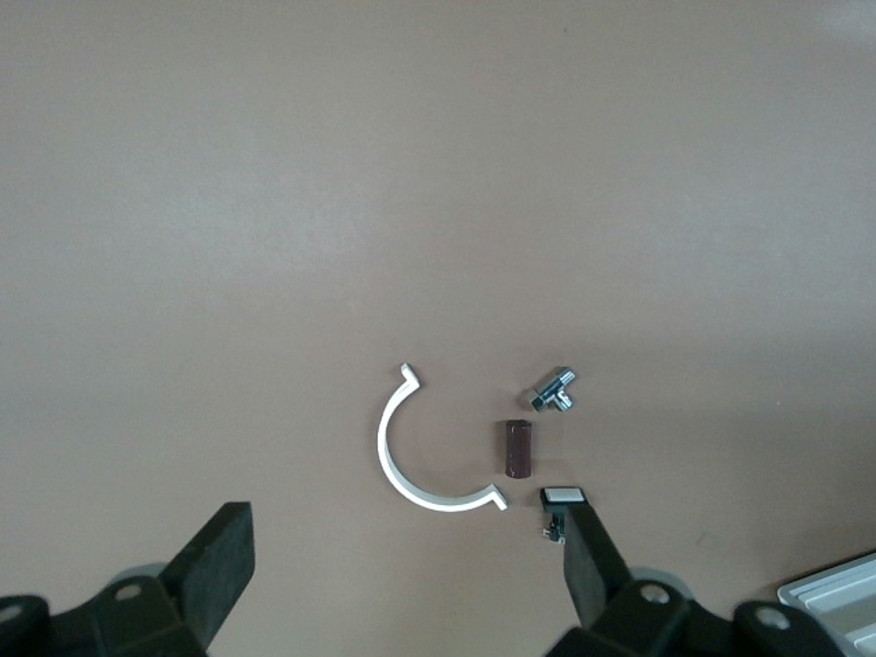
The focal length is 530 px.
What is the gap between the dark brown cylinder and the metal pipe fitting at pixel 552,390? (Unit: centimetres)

1.7 cm

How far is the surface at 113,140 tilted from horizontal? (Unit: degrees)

0°

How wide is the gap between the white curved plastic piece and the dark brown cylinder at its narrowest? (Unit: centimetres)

2.0 cm

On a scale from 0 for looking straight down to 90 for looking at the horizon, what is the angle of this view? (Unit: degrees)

6°

